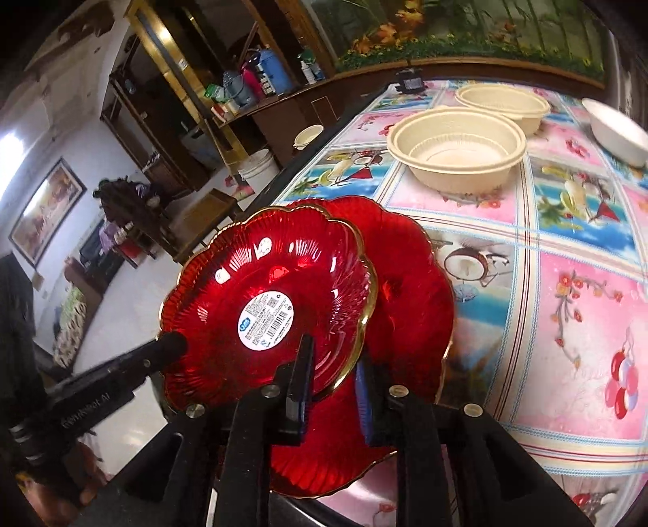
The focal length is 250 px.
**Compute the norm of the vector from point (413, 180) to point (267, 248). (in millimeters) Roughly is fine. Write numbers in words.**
one hundred sixty-six millimetres

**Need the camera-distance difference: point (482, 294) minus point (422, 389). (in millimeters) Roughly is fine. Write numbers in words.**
fifty-three millimetres

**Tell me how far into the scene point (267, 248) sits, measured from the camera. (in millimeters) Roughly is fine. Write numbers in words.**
one hundred eighty-four millimetres

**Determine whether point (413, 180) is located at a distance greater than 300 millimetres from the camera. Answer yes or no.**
no

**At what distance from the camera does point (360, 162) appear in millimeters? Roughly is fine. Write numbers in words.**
two hundred ninety-nine millimetres

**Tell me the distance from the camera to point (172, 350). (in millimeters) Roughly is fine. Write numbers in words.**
one hundred forty-one millimetres

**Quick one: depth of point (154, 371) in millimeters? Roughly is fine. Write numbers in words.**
one hundred twenty-four millimetres

